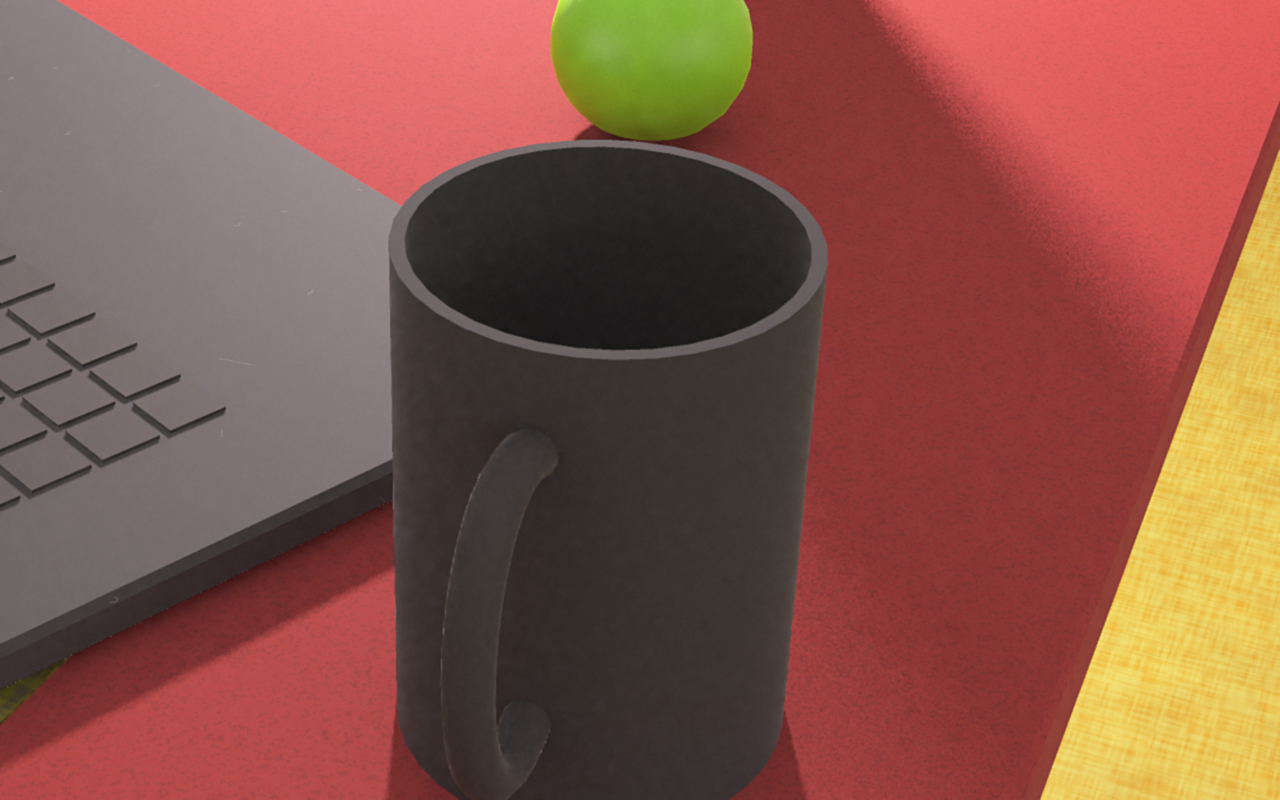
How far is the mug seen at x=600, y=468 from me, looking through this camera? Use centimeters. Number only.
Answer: 43.8
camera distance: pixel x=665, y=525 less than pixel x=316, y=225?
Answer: Yep
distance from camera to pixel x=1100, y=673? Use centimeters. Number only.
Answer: 149.9
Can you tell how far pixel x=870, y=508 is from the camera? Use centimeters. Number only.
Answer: 58.6
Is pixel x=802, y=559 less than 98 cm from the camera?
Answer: Yep
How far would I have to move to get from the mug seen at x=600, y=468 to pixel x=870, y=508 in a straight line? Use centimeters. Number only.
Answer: 16.2
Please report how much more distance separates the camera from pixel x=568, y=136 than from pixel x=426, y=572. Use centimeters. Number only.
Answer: 27.1
